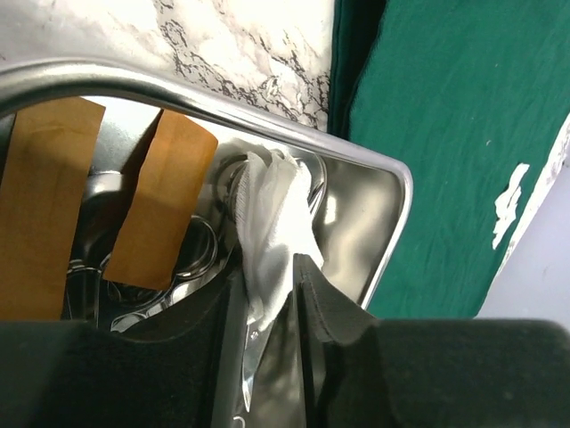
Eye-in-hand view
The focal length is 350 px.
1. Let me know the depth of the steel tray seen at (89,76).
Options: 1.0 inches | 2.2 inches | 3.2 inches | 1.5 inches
2.2 inches
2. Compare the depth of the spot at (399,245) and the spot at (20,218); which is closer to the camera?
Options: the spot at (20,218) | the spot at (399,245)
the spot at (20,218)
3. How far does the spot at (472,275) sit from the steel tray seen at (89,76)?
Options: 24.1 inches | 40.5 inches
24.1 inches
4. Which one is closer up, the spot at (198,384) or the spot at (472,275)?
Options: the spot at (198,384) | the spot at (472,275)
the spot at (198,384)
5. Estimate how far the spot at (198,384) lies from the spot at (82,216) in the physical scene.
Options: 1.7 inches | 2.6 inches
2.6 inches
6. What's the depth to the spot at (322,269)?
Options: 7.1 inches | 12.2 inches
7.1 inches
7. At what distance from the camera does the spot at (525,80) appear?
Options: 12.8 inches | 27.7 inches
12.8 inches
